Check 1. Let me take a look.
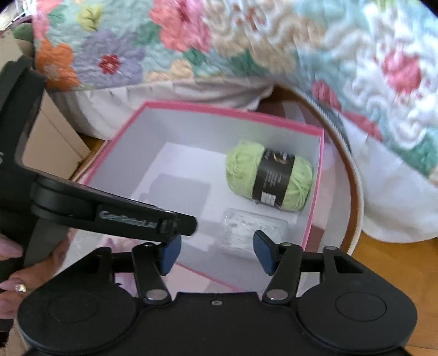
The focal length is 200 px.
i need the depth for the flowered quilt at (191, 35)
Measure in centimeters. 24.4 centimetres.
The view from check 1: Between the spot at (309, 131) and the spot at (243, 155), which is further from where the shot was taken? The spot at (243, 155).
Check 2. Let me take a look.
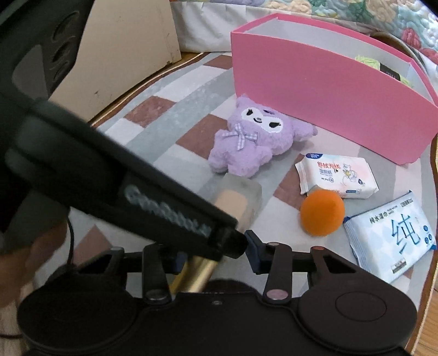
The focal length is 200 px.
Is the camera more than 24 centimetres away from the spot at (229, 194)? No.
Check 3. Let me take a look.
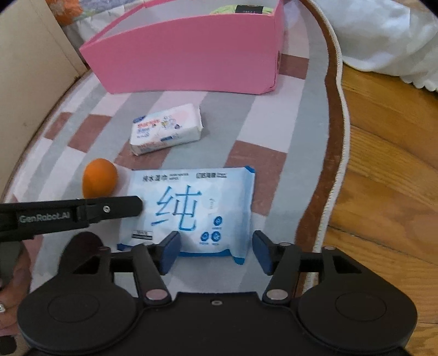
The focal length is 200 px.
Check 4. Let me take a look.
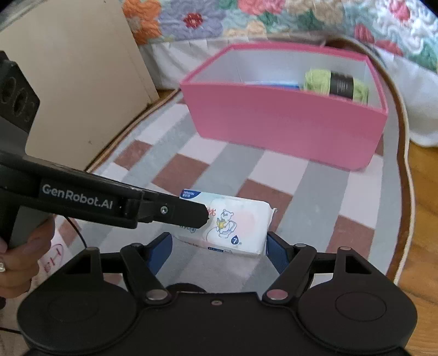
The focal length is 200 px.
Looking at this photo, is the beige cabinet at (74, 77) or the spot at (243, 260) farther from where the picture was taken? The beige cabinet at (74, 77).
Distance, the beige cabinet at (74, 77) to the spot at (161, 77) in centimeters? 25.1 centimetres.
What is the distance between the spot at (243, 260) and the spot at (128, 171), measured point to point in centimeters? 24.9 centimetres.
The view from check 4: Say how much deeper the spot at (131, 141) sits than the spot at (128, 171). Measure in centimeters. 5.4 centimetres.
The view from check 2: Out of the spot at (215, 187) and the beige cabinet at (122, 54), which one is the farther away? The beige cabinet at (122, 54).
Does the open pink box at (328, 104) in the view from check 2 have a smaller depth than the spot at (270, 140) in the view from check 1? Yes.
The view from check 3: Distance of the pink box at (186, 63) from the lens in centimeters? 20.6 centimetres.
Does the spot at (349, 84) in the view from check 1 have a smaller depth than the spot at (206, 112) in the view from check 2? Yes.
